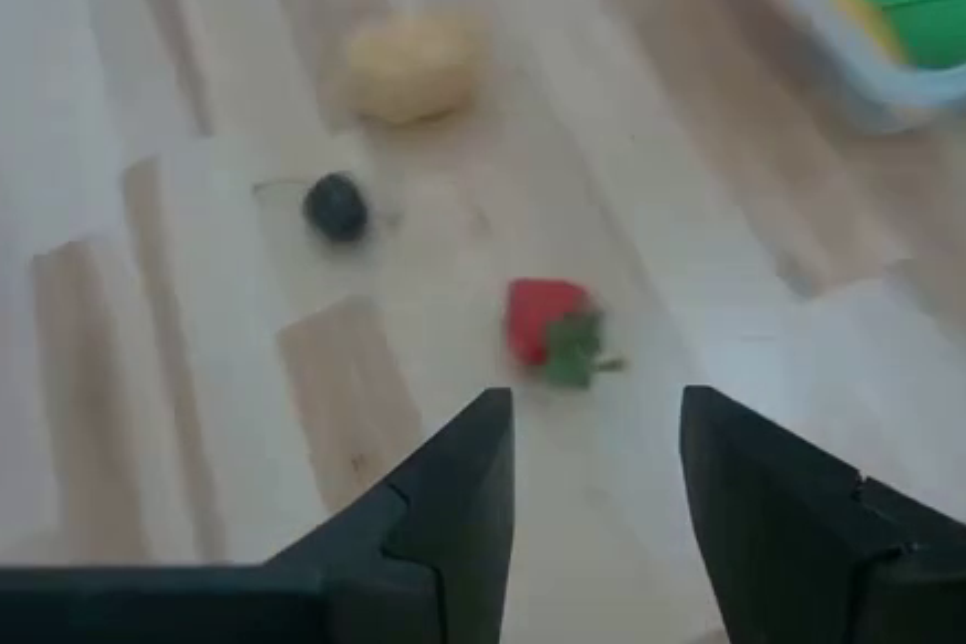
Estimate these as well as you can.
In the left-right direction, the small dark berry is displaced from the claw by 8.3 cm to the left.
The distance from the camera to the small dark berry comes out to 26.6 cm.
